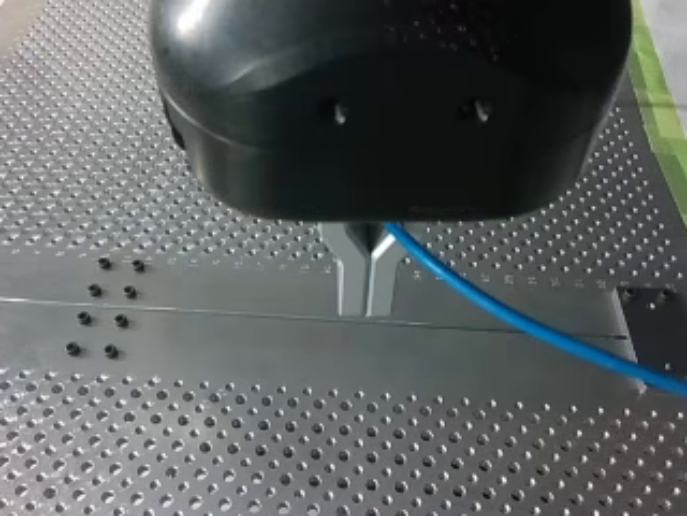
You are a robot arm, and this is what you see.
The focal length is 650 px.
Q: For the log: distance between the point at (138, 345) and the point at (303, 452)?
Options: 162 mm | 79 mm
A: 162 mm
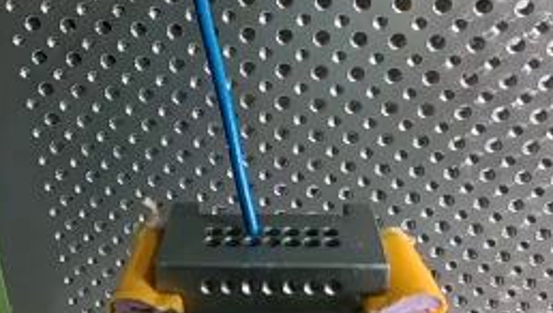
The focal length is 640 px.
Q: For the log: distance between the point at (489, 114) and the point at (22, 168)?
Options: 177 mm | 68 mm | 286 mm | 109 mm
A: 286 mm
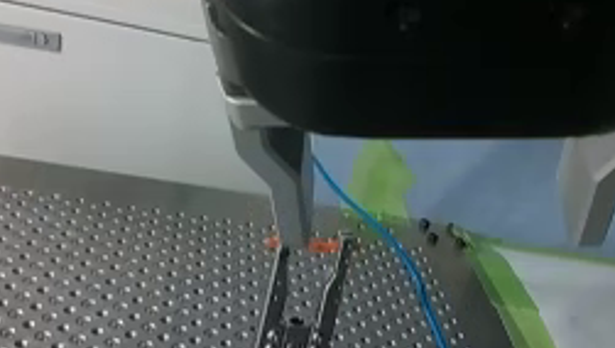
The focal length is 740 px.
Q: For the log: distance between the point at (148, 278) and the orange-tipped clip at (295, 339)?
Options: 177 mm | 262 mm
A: 262 mm
